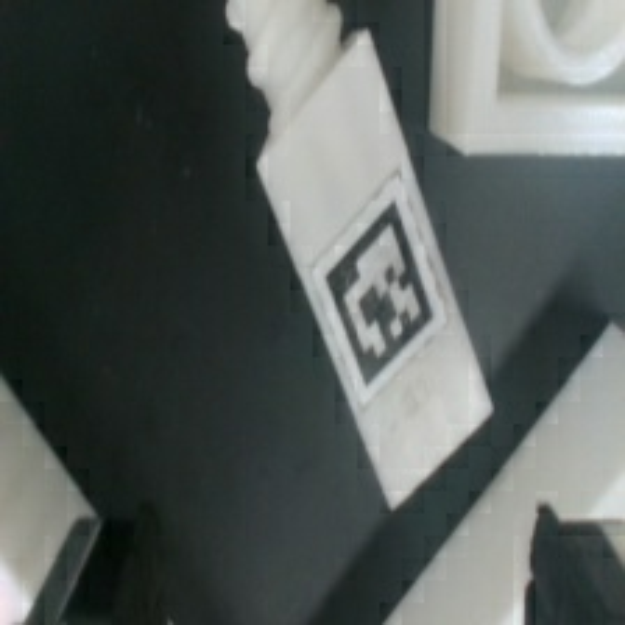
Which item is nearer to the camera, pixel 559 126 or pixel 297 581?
pixel 559 126

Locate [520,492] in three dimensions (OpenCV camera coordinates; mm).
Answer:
(64, 33, 139)

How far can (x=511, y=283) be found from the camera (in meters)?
0.137

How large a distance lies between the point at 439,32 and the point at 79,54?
0.098 metres

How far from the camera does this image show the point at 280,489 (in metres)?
0.148

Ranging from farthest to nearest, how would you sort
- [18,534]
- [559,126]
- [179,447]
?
[179,447] > [18,534] > [559,126]

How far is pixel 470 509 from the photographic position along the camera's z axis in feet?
0.496

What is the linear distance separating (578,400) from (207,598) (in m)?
0.128

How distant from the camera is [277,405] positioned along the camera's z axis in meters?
0.143

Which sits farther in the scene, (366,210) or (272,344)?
(272,344)

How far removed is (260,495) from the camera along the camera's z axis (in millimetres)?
148

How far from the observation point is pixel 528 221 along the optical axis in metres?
0.134

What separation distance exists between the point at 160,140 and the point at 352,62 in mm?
60

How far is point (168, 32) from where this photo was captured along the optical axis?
0.122 m

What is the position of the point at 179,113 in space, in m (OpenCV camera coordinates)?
(-0.039, -0.031, 0.126)

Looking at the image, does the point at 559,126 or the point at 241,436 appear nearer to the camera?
the point at 559,126

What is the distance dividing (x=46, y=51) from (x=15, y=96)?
0.039 feet

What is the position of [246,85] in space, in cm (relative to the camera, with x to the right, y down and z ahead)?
(-2.0, -3.5, 12.5)

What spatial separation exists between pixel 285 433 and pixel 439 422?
52 mm

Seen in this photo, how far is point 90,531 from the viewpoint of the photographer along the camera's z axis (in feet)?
0.246

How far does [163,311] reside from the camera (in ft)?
0.446

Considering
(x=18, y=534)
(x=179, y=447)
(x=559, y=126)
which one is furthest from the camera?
(x=179, y=447)
